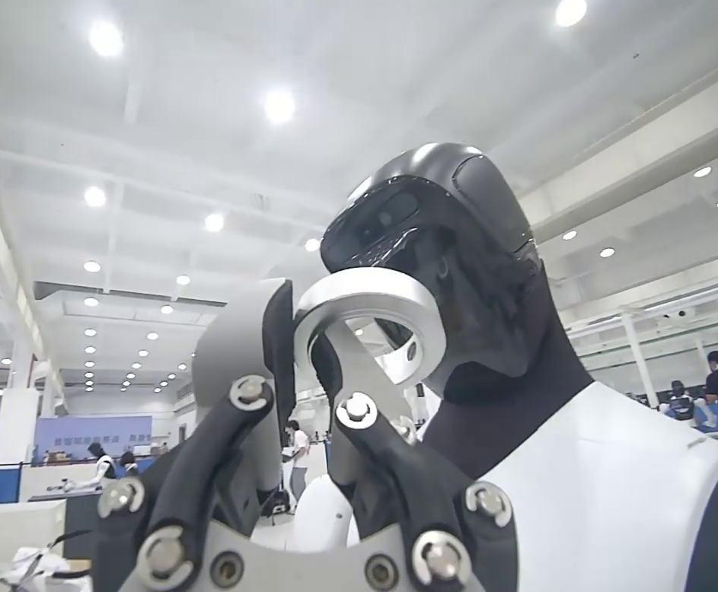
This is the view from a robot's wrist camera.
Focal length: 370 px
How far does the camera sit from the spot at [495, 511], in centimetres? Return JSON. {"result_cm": 7.3}
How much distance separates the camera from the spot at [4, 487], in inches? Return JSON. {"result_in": 162.1}
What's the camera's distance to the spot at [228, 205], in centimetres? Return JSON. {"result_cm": 496.4}
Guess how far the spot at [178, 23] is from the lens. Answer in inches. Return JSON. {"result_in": 121.0}
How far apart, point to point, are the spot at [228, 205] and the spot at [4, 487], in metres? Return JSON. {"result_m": 5.160}
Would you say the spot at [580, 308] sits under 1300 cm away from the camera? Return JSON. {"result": true}
